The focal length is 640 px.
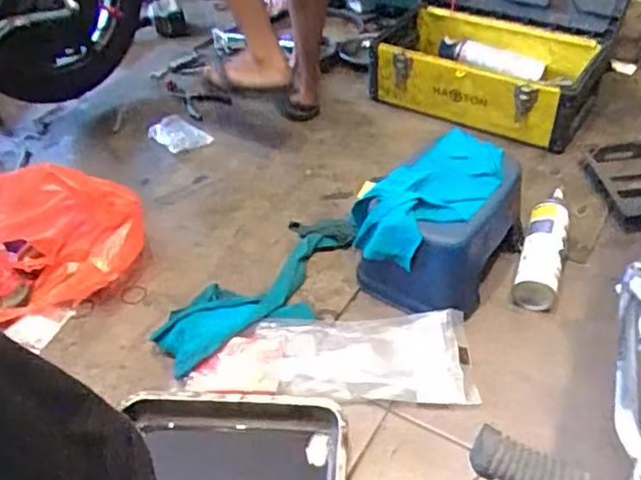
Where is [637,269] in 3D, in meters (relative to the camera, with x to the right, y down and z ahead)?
(0.250, 0.023, 0.503)

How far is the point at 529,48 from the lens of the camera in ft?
4.778

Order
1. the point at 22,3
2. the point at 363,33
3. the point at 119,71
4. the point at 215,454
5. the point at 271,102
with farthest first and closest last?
the point at 119,71
the point at 363,33
the point at 271,102
the point at 22,3
the point at 215,454

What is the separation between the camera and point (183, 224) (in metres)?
1.284

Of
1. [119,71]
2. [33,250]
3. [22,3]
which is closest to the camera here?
[33,250]

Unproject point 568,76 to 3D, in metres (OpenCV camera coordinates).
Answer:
(0.545, -0.360, 1.407)

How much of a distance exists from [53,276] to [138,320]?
20.6 centimetres

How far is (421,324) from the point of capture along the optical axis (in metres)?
1.015

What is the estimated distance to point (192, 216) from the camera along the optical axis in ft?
4.305

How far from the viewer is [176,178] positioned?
4.864ft

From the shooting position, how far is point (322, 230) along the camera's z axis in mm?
1194

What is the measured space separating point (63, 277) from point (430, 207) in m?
0.678

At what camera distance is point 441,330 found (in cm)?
99.0

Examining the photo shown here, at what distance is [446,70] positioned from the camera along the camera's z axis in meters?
1.339

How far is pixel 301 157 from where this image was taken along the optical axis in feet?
4.671

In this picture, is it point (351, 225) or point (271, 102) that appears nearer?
point (351, 225)

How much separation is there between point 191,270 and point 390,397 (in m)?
0.441

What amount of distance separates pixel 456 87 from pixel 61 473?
1.156 meters

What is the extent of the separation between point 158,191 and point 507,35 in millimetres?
875

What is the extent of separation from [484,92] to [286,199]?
0.454 meters

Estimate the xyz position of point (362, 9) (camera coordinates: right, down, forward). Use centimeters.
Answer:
(11.9, -65.7, 181.8)

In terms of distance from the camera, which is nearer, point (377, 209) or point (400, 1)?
point (377, 209)

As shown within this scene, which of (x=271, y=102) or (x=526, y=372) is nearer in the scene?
(x=526, y=372)
